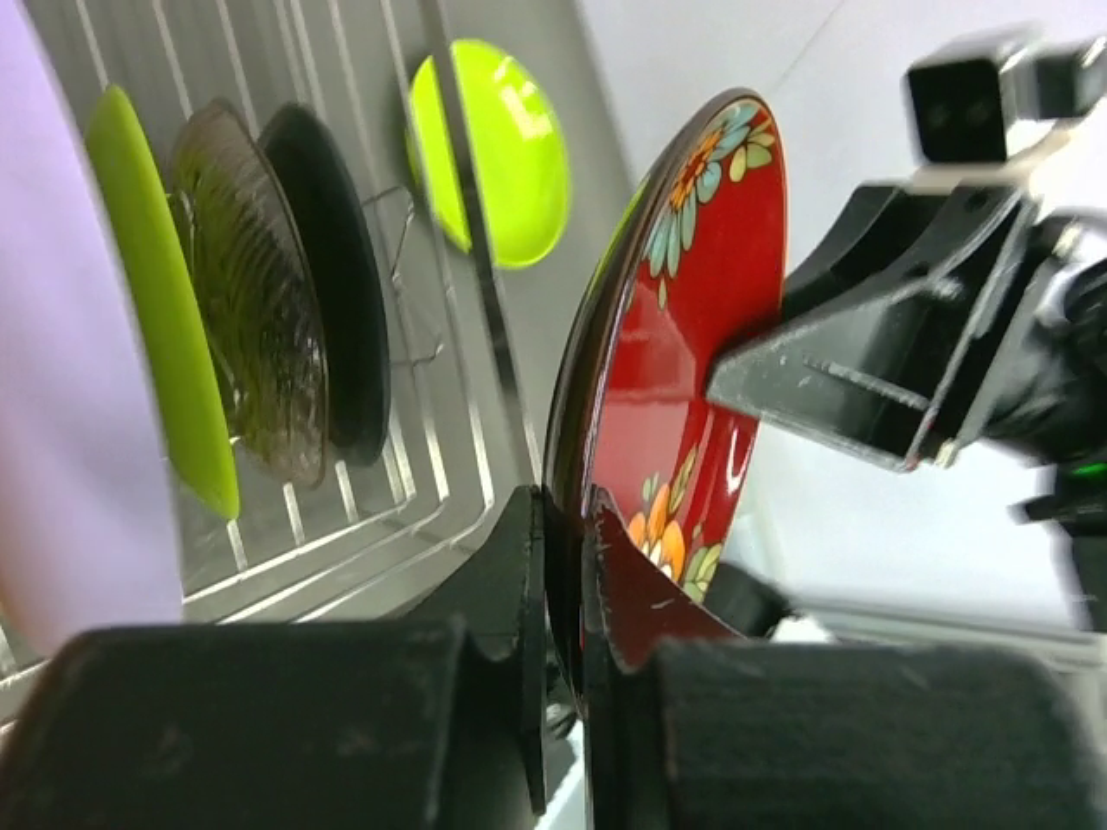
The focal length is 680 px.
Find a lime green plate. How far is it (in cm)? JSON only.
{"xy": [116, 146], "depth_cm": 18.9}
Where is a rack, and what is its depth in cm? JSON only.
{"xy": [348, 549], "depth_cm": 38.1}
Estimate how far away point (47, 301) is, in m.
0.11
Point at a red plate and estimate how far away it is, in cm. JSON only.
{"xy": [689, 275], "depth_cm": 18.3}
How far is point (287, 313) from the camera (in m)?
0.22
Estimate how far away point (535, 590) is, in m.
0.09
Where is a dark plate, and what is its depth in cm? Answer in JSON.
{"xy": [298, 142], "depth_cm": 23.7}
